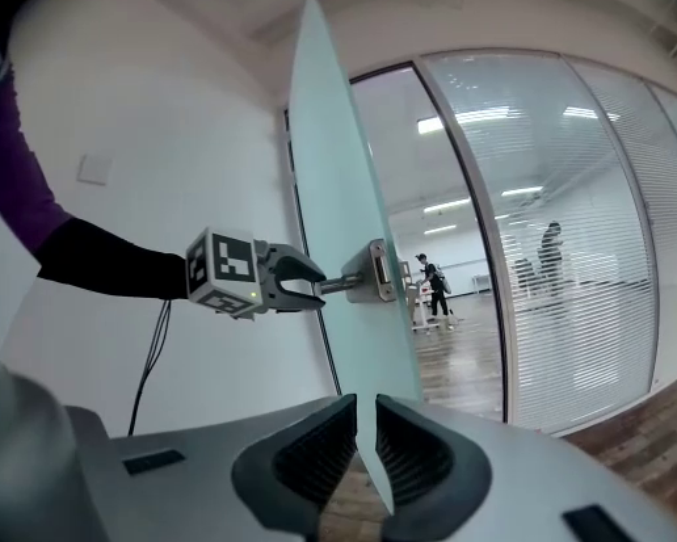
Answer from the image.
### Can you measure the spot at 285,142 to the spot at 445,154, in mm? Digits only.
3455

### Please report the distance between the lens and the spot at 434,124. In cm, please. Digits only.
195.0

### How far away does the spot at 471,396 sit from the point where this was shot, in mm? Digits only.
1119

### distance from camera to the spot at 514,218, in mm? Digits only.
673

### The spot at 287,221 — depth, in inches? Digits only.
44.1

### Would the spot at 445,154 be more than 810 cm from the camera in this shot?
No

